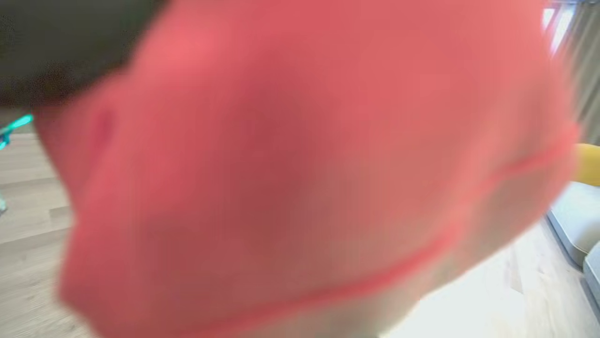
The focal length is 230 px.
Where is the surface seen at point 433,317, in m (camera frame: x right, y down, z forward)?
(0.457, 0.503, 0.778)

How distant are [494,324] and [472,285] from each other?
189 millimetres

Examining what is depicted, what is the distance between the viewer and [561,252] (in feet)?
4.46

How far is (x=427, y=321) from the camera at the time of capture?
2.475ft

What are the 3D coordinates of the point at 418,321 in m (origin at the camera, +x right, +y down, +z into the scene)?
(0.390, 0.497, 0.749)

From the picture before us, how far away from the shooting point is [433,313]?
31.18 inches

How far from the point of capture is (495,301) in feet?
2.92

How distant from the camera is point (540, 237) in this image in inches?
59.86

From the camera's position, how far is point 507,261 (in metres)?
1.17

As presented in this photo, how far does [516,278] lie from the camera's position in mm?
1055

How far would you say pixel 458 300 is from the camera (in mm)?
869

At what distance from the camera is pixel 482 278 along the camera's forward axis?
1010 millimetres

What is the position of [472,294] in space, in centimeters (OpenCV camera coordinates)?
(69.3, 50.2, 91.4)
